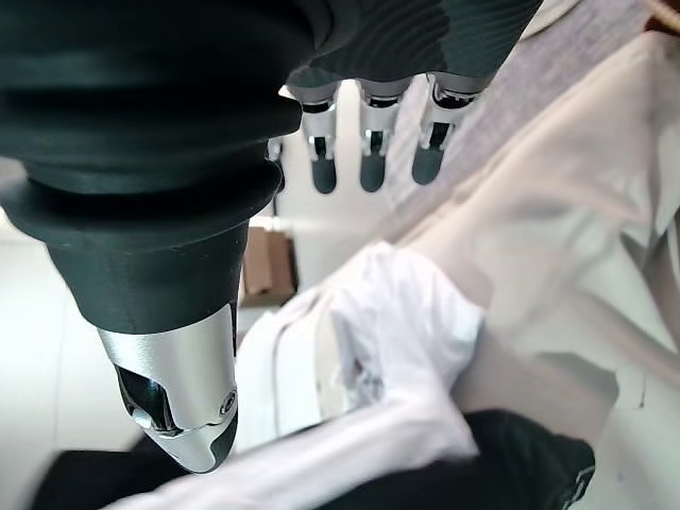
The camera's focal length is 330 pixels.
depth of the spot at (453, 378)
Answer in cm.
33.3 centimetres.

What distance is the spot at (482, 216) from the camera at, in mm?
392 millimetres.

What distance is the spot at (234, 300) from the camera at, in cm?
6.8 centimetres.

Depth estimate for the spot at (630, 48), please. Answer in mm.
388 millimetres.

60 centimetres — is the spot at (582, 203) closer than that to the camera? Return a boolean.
True

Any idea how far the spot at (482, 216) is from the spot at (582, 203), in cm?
9.4 centimetres.

